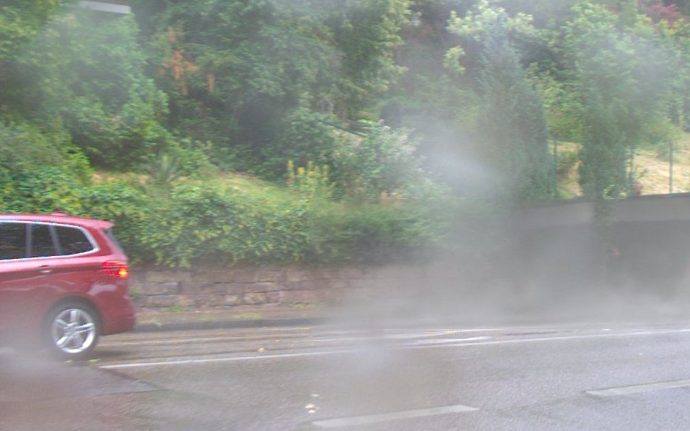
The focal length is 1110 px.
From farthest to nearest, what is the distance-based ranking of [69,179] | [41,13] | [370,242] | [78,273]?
1. [370,242]
2. [41,13]
3. [69,179]
4. [78,273]

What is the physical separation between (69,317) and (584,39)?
879 inches

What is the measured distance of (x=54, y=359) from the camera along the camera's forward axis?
1248 cm

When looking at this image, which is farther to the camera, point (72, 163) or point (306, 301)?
point (306, 301)

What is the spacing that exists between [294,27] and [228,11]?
71.9 inches

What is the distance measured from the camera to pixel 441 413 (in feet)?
29.5

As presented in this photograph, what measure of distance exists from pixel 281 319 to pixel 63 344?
27.6 feet

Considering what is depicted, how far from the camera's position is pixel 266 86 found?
1057 inches

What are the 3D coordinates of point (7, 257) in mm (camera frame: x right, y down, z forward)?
(-3650, 431, 11841)

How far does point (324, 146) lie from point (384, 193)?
2.45 meters

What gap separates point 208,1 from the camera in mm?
28300

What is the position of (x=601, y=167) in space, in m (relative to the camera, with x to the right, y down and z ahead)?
(6.54, -1.16, 28.83)

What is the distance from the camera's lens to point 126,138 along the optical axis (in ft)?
81.0

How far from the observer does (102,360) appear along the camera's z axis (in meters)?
12.0

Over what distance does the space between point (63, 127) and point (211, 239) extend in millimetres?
4501

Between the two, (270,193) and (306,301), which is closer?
(306,301)

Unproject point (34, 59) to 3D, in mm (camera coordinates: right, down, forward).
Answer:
(-6120, -2931, 21627)

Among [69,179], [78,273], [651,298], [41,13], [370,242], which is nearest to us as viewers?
[78,273]

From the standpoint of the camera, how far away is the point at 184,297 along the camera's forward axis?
21563 mm

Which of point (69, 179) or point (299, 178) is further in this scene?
point (299, 178)

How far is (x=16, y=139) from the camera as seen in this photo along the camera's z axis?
19.8 m

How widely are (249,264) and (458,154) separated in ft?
34.7

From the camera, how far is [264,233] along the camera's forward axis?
2223cm
